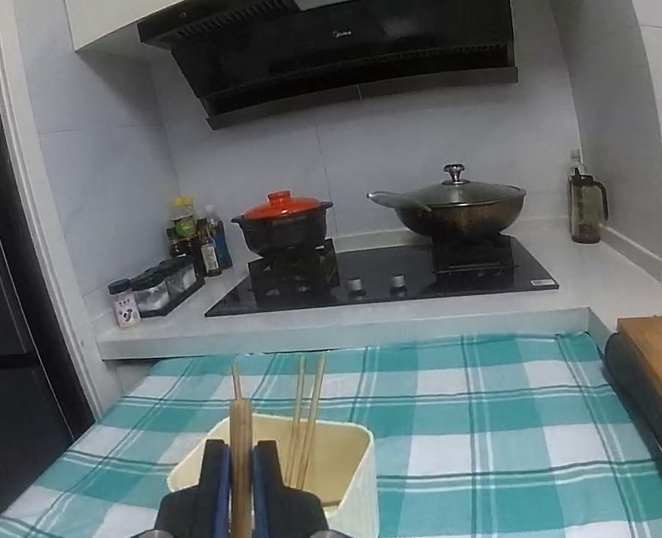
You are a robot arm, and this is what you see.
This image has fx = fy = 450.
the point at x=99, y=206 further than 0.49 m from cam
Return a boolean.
true

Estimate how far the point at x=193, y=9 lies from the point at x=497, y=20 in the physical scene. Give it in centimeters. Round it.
roughly 71 cm

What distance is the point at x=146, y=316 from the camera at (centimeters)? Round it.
Roughly 101 cm from the viewpoint.

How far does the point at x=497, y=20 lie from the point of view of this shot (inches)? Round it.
37 in or so.

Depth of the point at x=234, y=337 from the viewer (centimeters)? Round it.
It's about 85 cm away.

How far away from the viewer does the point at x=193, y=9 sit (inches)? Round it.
34 in.

